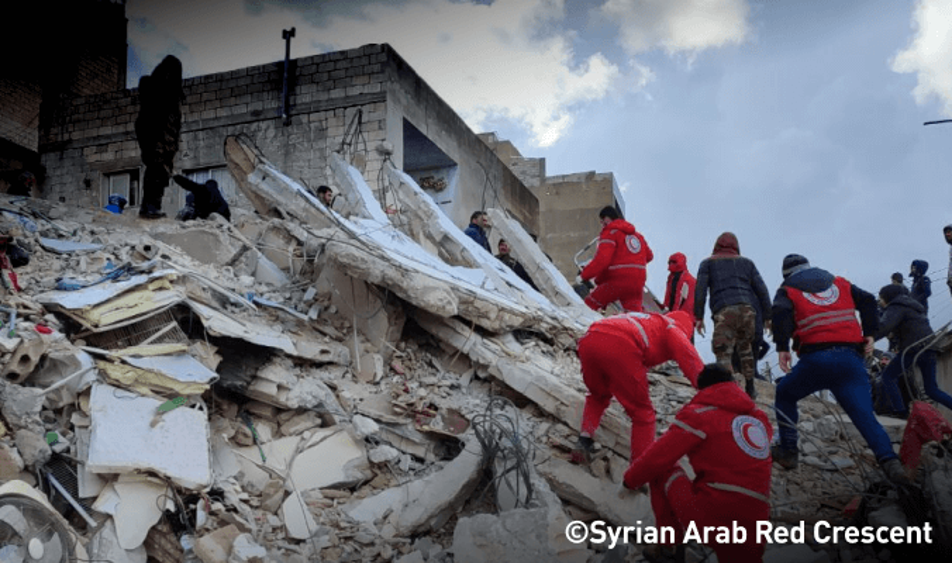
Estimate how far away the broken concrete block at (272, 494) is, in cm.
404.7
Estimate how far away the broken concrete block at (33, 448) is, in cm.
353.3
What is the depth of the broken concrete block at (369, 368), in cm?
541.4
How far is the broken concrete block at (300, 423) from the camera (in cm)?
465.6
